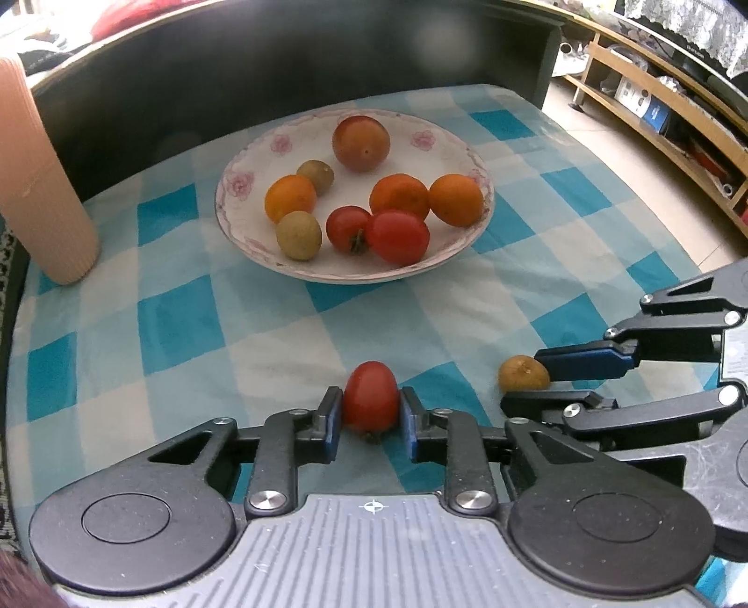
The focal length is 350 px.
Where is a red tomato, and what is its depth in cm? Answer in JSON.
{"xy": [370, 395], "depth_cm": 14.3}
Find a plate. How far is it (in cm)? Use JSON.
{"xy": [424, 150], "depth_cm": 25.1}
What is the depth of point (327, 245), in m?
0.20
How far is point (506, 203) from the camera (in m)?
0.25
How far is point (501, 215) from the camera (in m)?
0.24
